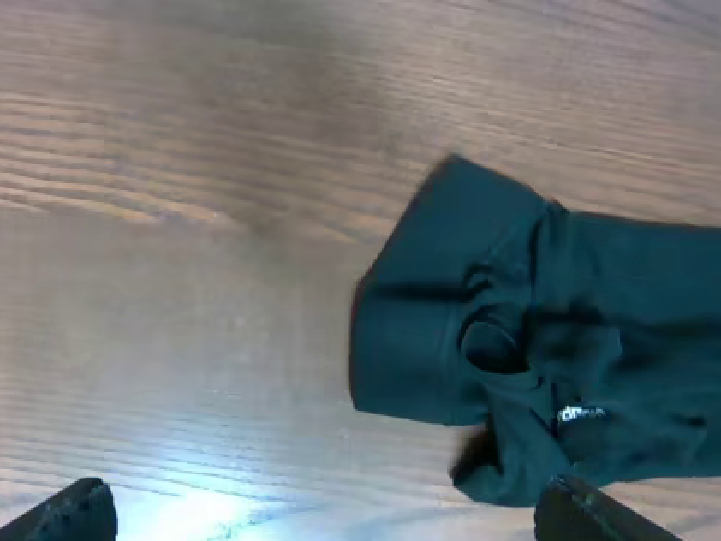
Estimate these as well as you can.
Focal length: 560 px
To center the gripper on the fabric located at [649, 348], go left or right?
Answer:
Right.
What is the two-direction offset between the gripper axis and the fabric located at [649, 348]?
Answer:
Right 24.1 cm, then down 13.6 cm.
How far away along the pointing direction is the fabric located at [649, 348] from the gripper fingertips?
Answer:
Approximately 28.8 cm.
